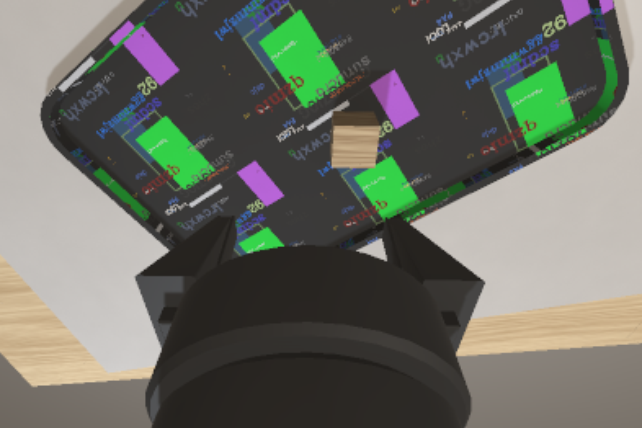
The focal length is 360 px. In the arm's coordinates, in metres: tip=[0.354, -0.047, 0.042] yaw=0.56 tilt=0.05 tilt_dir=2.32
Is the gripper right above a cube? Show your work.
Cube: at (353, 139)
Spot straight below the gripper: (312, 134)
Offset right in the image ≈ 0.024 m
Offset up in the image ≈ 0.008 m
Image right, in the arm's axes = (cos(yaw), sin(yaw)) = (cos(0.56), sin(0.56)) = (0.847, 0.531)
Image up, in the arm's axes = (-sin(yaw), cos(yaw)) = (-0.531, 0.847)
Move = offset right * image right + offset up * image up = 0.024 * (0.847, 0.531) + 0.008 * (-0.531, 0.847) = (0.016, 0.020) m
Target = tip + move = (0.354, -0.047) + (0.016, 0.020) = (0.370, -0.027) m
Distance to move = sqrt(0.016^2 + 0.020^2) = 0.026 m
Lined up (within 0.02 m)? 0.026 >= 0.02, so no
